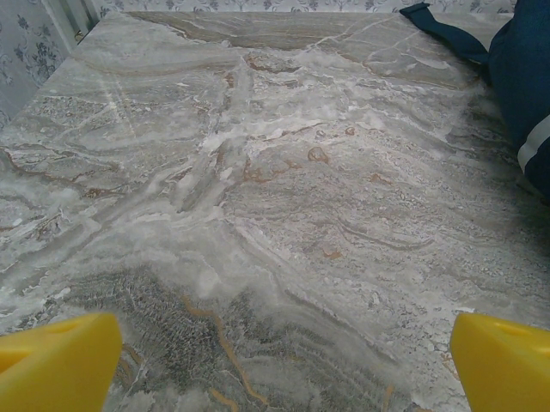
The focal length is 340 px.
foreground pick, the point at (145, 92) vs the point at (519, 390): The point at (519, 390).
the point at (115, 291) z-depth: 6.5 inches.
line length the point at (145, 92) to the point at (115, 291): 6.8 inches.
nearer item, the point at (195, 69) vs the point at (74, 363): The point at (74, 363).
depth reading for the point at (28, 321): 6.2 inches.
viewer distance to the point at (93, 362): 3.3 inches.
